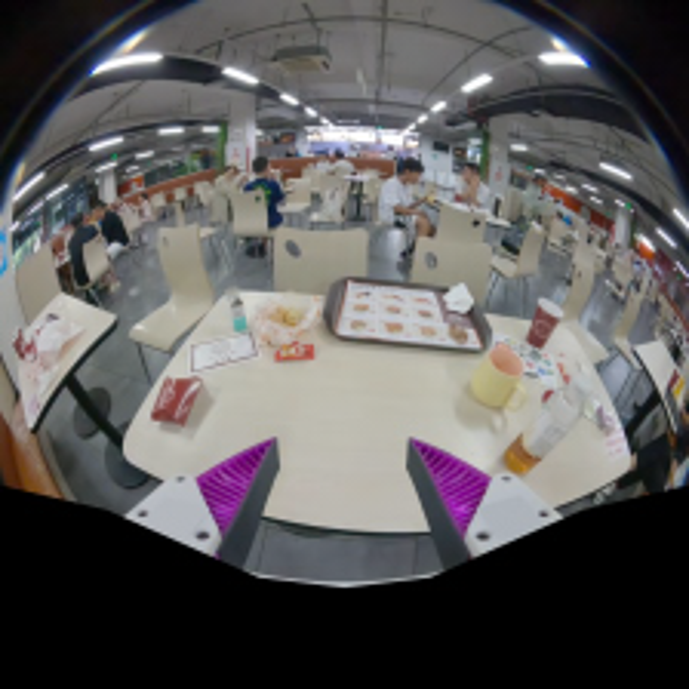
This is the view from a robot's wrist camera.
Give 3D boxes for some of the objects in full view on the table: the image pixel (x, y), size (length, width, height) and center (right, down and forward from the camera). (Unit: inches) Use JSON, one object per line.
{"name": "red food packet", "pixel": [176, 398], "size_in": [4.0, 2.6, 2.0], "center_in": [-12.3, 4.3, 16.7]}

